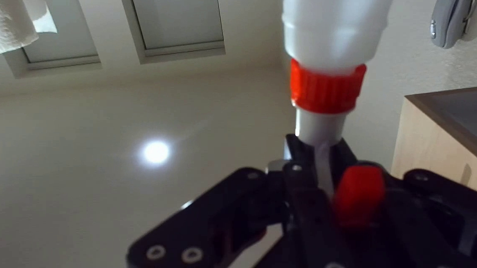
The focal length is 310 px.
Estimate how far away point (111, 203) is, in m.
2.767
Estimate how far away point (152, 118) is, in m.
3.774
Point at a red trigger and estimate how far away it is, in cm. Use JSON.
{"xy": [358, 196], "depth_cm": 10.5}
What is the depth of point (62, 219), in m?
2.646
